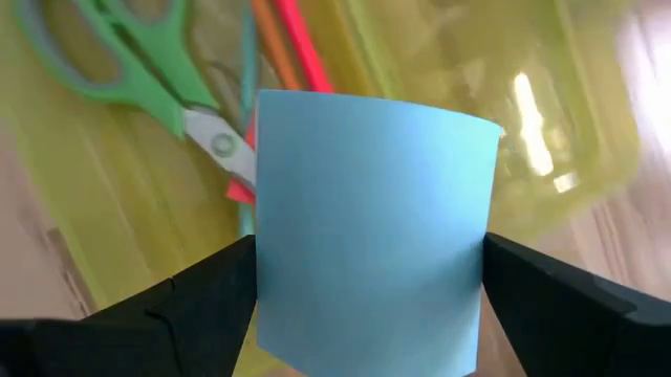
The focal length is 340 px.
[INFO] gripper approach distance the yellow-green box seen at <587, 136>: 108 mm
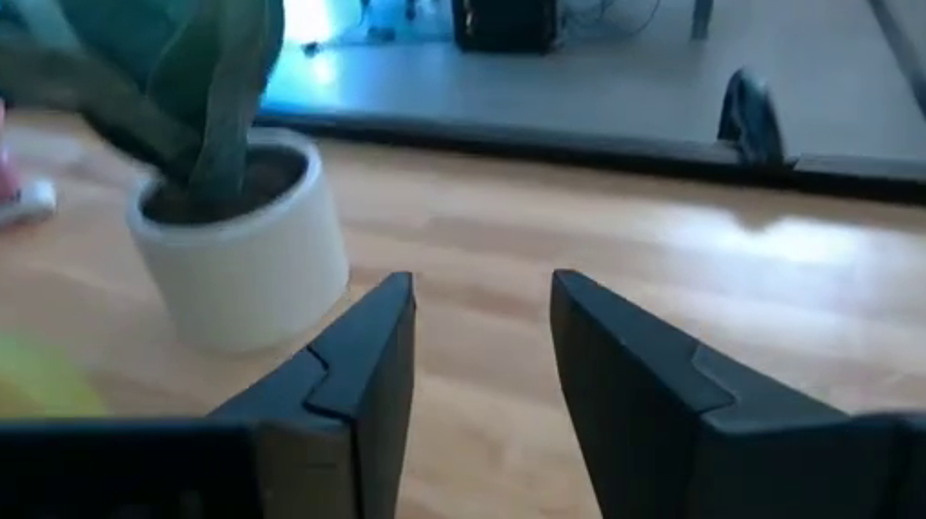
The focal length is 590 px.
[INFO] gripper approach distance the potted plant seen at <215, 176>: 159 mm
